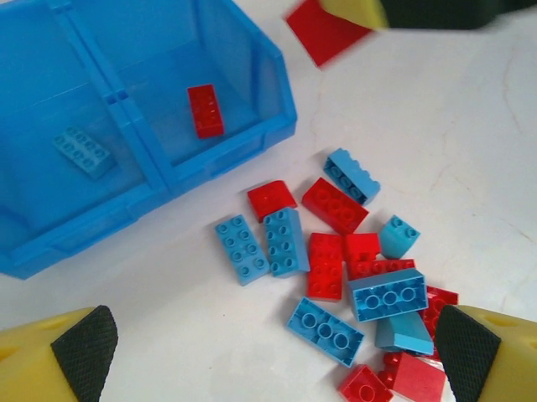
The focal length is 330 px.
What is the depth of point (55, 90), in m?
0.403
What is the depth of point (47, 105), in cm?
40.4
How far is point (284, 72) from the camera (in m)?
0.325
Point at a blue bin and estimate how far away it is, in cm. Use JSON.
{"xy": [277, 93], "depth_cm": 34.7}
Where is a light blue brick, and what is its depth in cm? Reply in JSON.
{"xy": [85, 152], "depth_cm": 35.9}
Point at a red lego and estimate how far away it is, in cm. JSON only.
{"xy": [323, 34], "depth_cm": 15.4}
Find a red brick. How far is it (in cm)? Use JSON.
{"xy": [205, 111], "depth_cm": 38.4}
